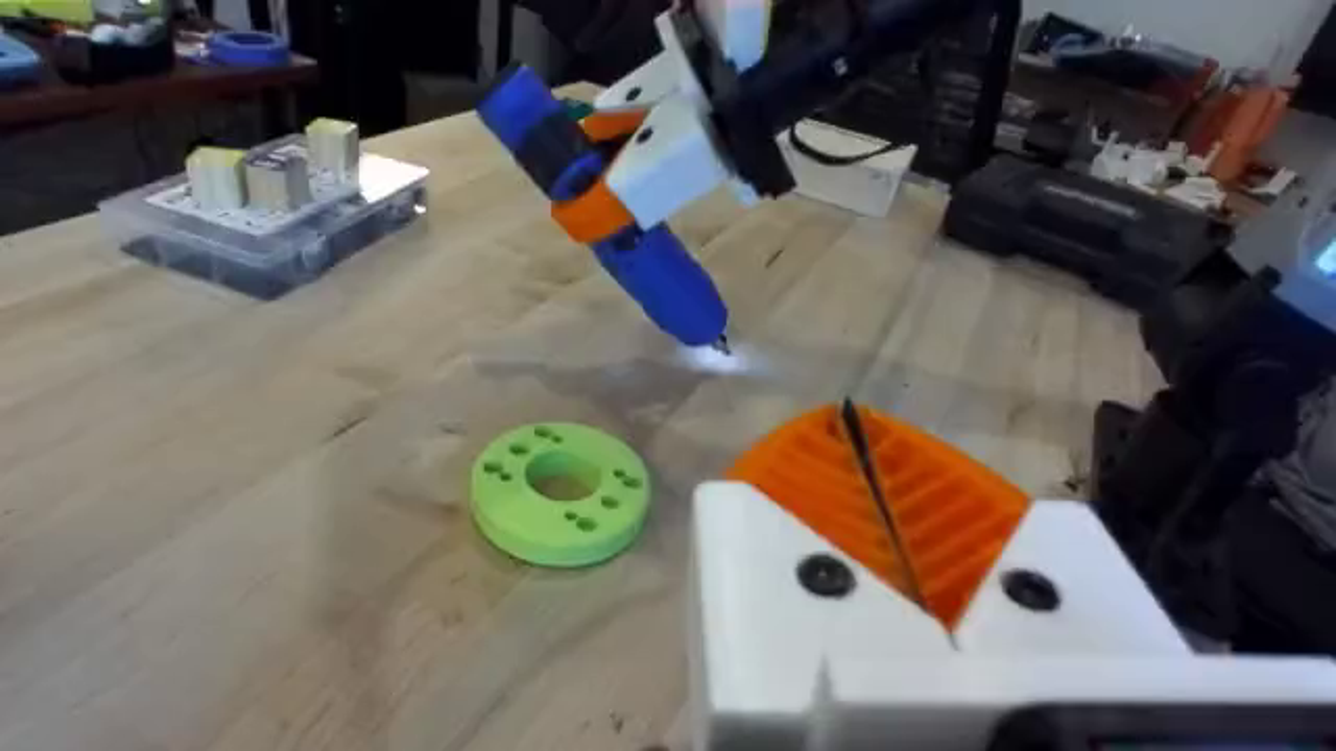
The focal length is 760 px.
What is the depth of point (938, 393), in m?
0.528
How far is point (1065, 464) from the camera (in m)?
0.484
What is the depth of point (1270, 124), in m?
1.243
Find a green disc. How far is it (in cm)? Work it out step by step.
Position in the image: (558, 476)
Endpoints: (472, 495), (648, 495)
Apparent size = 648 - 472 = 176 px
Actual size: about 8.3 cm
Distance from the camera = focal length * actual size / apparent size = 760 * 8.3 / 176 = 35.8 cm
